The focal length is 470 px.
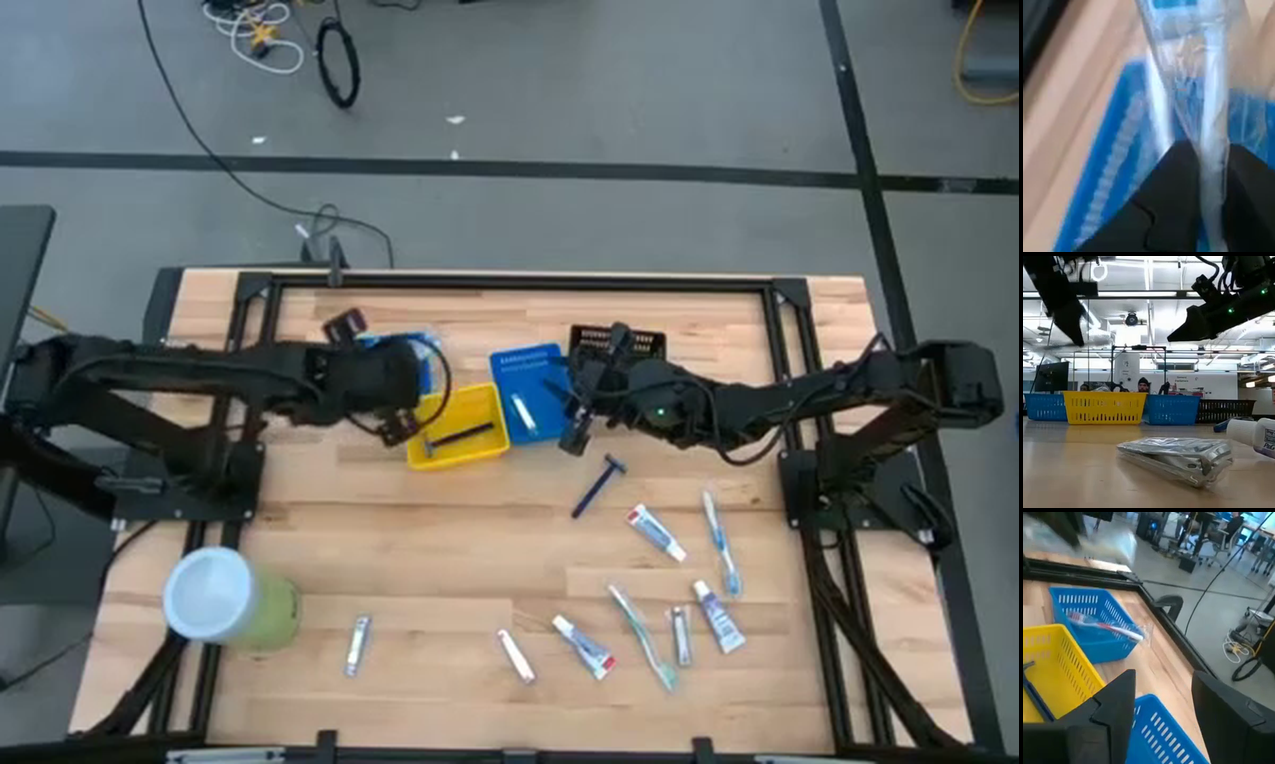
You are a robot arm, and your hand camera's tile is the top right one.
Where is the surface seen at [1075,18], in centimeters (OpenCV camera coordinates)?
(-5.7, -8.5, 36.4)

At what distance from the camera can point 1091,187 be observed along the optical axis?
270mm

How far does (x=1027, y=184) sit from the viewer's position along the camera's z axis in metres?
0.359

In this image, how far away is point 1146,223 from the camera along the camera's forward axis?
6.9cm

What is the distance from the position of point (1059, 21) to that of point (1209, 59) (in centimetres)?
28.9

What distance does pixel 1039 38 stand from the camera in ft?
1.205

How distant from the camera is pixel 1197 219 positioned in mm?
82

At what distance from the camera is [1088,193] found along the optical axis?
26.9cm

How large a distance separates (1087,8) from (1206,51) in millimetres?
273

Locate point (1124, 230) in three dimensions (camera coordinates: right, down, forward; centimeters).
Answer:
(-0.3, 1.5, 6.8)

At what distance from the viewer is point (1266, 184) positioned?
8.1cm

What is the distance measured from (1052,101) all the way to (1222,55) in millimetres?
274

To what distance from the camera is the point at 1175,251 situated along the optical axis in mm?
62

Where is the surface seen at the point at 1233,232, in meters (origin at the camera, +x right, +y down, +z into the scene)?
(0.016, 0.020, 0.088)

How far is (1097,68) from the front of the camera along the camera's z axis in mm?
346

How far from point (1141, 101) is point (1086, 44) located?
108 millimetres

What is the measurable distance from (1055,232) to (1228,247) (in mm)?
263
